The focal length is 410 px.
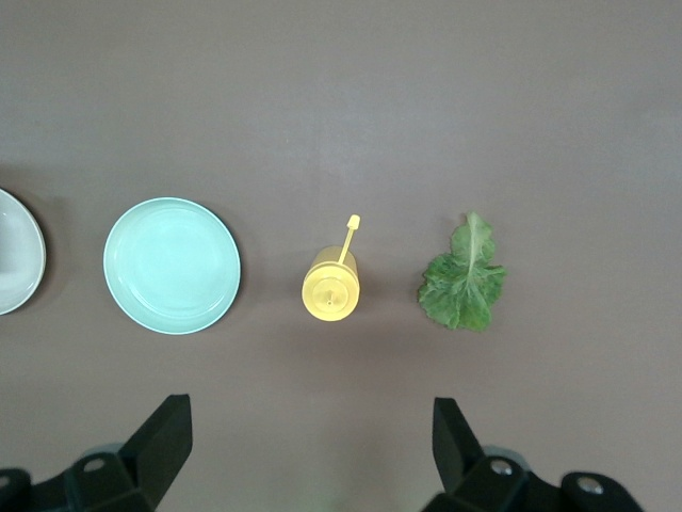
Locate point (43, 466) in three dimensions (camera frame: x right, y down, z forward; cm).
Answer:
(-49.1, 34.1, 66.8)

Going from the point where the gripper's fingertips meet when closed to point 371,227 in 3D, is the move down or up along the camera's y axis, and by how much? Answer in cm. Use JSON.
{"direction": "up", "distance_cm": 10.3}

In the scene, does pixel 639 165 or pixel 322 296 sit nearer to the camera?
pixel 322 296

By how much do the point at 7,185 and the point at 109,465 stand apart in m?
0.676

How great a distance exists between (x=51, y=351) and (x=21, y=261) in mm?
146

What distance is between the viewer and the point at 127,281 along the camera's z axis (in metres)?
0.604

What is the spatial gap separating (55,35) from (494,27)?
604mm

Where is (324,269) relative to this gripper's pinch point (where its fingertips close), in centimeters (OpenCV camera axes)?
(-0.9, -4.8, 27.5)

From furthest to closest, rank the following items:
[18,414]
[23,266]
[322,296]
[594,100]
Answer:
[18,414]
[23,266]
[594,100]
[322,296]

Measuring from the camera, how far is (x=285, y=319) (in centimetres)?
61.9

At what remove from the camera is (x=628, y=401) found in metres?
0.621

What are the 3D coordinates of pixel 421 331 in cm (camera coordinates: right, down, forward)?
(11.6, 10.9, 61.6)

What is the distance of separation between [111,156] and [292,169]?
0.264 m

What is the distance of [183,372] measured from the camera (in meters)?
0.637

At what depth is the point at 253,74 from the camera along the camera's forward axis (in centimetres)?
56.8

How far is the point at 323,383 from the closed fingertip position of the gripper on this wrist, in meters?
0.487

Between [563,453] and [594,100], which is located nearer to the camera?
[594,100]

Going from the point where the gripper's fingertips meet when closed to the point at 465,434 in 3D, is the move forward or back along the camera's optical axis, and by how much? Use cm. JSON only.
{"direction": "back", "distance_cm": 4.3}

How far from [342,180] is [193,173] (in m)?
0.215

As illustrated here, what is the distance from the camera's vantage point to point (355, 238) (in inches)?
23.55

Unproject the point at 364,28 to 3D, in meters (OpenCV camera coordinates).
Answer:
(0.029, -0.311, 0.555)

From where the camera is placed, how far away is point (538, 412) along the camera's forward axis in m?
0.629

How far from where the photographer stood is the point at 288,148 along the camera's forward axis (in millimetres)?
581

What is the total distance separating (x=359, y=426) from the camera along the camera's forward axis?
0.641m

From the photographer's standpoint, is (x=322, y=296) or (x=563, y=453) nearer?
(x=322, y=296)

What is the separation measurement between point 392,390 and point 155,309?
0.378m

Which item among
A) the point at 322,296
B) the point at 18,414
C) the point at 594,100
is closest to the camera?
the point at 322,296
